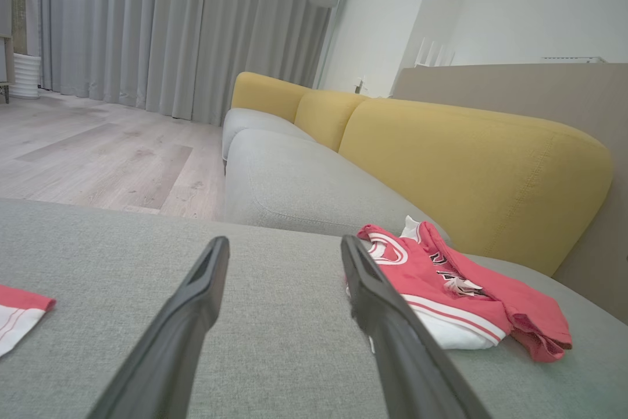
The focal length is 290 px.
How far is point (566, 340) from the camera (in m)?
0.28
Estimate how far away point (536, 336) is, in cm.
27.7
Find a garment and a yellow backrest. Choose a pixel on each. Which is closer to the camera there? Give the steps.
Garment: pixel (473, 304), depth ≈ 28.4 cm
Yellow backrest: pixel (504, 173), depth ≈ 68.7 cm
Compare the depths: 28.4 < 68.7
Closer to the camera: garment
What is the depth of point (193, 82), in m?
3.19
